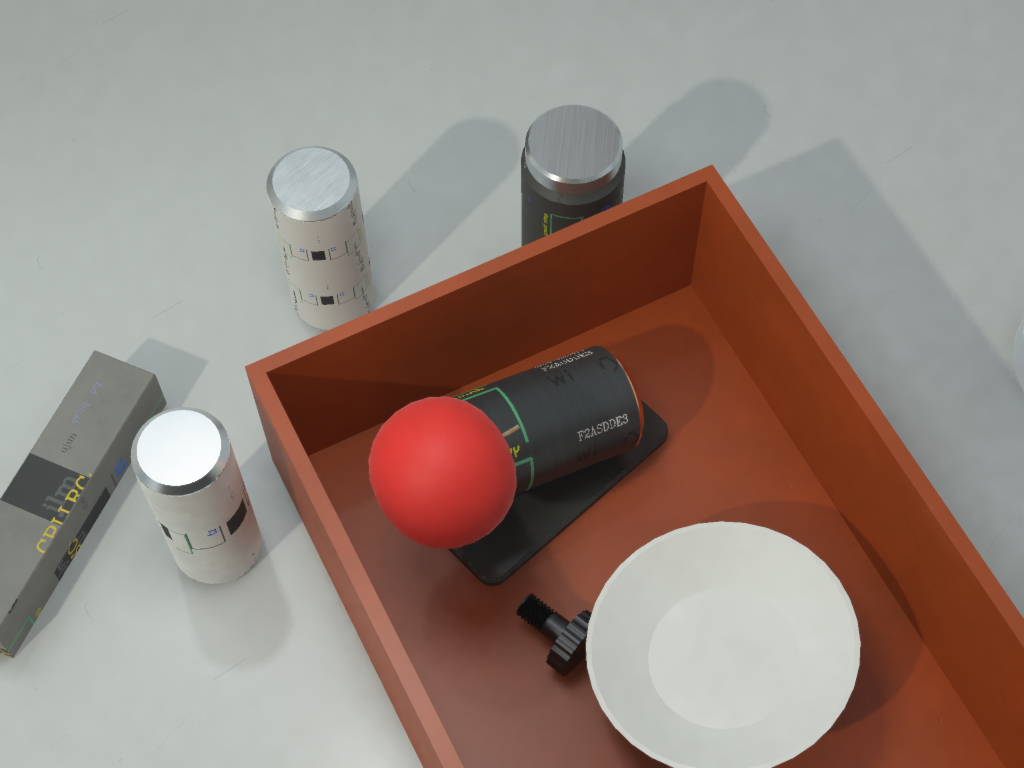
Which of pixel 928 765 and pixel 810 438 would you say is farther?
pixel 810 438

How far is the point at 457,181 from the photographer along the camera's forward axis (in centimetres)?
117.8

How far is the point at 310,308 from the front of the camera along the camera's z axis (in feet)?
3.607

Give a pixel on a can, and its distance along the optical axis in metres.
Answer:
(197,494), 0.931 metres

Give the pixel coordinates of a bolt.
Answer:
(558,633)

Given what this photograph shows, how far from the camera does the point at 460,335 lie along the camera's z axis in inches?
41.11

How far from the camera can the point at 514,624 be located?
40.37 inches

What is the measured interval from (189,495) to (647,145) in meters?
0.432

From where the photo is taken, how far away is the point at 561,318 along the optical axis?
42.82 inches

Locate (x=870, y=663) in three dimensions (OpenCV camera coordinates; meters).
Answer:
(0.207, 0.162, 1.012)

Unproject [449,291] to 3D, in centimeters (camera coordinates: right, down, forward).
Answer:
(-3.6, -5.3, 99.7)

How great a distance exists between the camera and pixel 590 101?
47.60 inches

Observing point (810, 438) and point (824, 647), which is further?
point (810, 438)

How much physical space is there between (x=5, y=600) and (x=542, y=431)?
32.0cm

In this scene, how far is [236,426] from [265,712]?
0.612 feet

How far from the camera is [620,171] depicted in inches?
40.91

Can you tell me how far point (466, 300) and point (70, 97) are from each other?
0.376 meters

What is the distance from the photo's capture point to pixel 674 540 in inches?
39.60

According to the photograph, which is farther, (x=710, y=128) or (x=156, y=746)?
(x=710, y=128)
